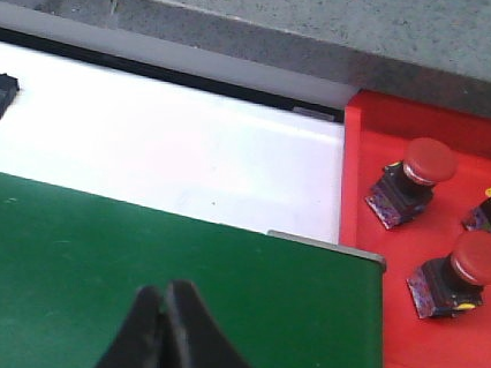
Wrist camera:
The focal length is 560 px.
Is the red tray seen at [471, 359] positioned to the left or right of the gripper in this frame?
right

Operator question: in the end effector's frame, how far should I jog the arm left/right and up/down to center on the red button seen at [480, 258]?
right: 20.3 centimeters, down: 10.8 centimeters

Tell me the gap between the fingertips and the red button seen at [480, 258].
31.9 centimeters

